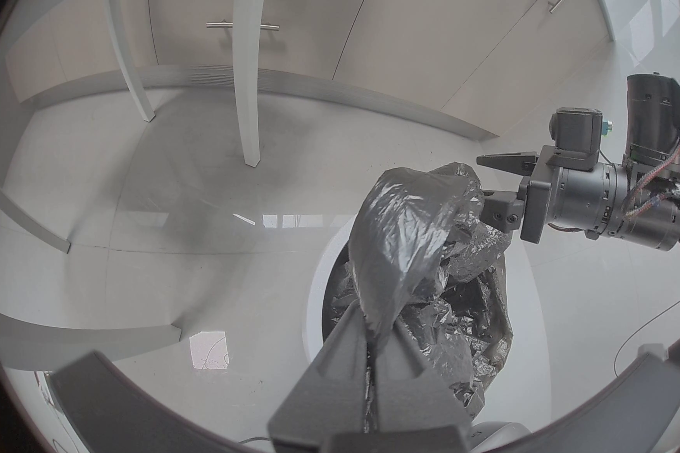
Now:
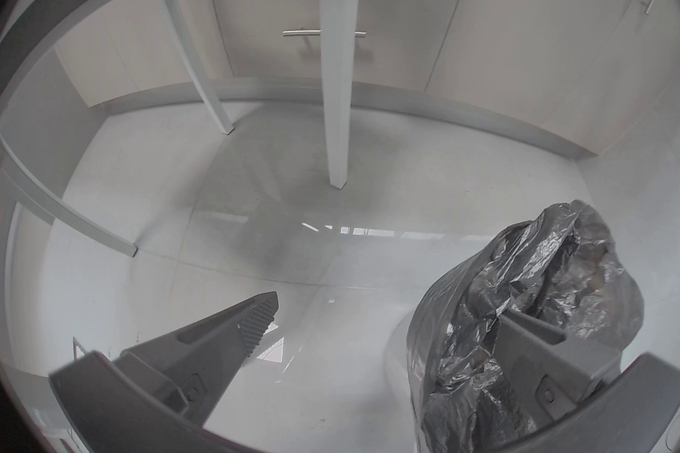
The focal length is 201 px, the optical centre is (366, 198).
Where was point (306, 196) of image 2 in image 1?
[224, 175]
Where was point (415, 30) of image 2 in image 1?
[323, 25]
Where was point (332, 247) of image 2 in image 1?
[249, 218]
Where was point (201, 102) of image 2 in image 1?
[125, 90]
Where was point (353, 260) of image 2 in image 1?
[268, 229]
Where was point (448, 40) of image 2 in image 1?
[352, 34]
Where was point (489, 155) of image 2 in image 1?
[394, 136]
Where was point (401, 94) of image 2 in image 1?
[313, 81]
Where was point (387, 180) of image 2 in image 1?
[297, 158]
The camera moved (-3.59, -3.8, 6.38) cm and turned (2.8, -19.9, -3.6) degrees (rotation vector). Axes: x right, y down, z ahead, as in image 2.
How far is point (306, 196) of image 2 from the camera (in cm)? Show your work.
Same point in image 1: (224, 175)
Lens distortion: too large to triangulate
Depth by eye ≈ 39.3 cm
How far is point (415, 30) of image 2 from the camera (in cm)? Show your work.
Same point in image 1: (323, 25)
Lens distortion: too large to triangulate
Depth by eye ≈ 30.4 cm
